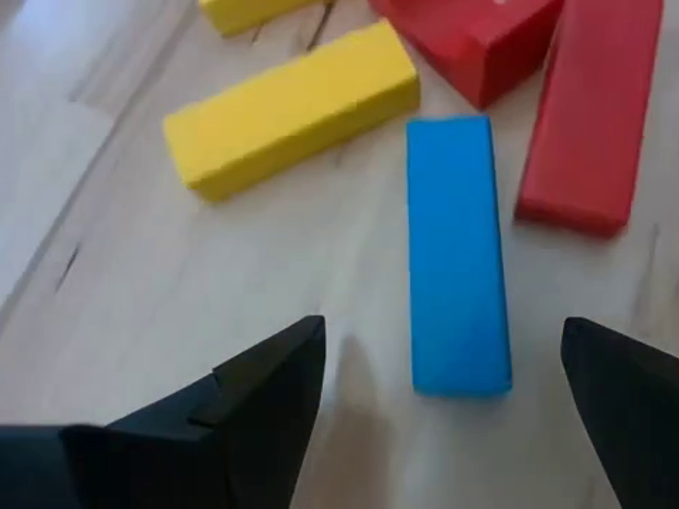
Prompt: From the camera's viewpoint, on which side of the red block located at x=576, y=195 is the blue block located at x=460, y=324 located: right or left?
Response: left

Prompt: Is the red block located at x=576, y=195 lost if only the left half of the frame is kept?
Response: yes

